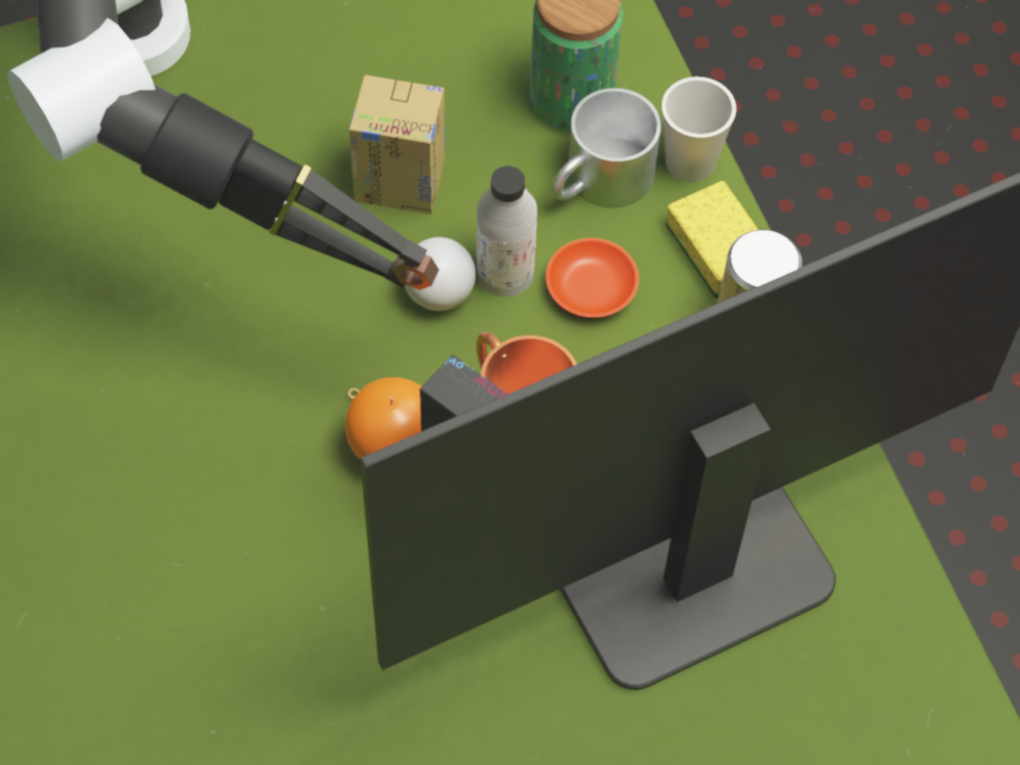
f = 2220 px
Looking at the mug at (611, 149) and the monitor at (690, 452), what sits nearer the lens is the monitor.
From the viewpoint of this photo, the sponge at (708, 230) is 2.1 metres away.
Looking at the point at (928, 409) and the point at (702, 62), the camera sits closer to the point at (928, 409).
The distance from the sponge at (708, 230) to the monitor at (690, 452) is 0.4 metres.
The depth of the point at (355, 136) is 2.0 metres.
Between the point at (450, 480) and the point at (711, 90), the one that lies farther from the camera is the point at (711, 90).
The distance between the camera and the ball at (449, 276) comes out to 2.0 metres.
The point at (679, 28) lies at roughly 3.1 metres from the camera.
